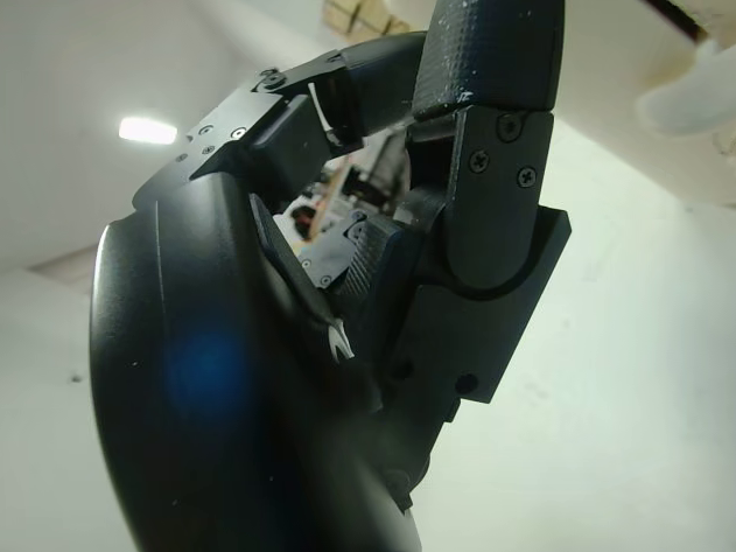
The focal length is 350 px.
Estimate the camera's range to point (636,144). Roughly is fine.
12 centimeters.
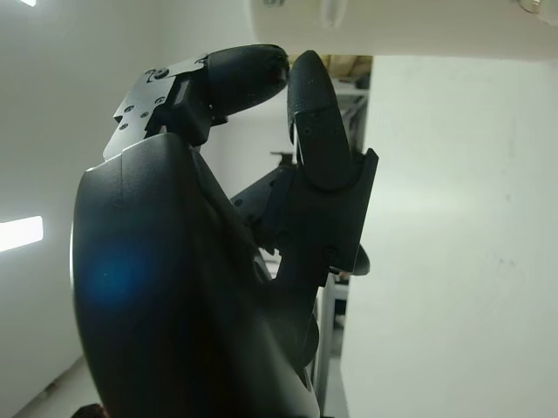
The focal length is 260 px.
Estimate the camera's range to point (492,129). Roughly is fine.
19 centimeters.
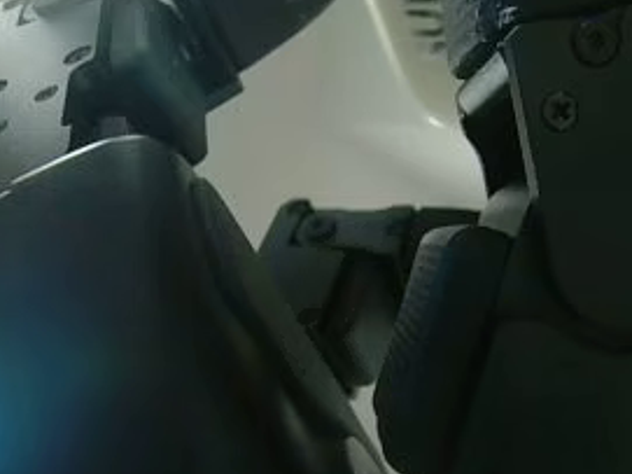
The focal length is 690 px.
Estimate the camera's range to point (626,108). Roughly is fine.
7 centimeters.
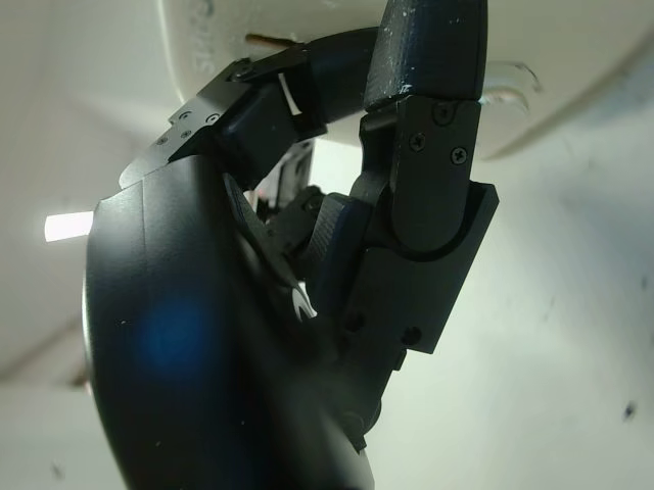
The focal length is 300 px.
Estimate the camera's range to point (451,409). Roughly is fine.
14 centimeters.
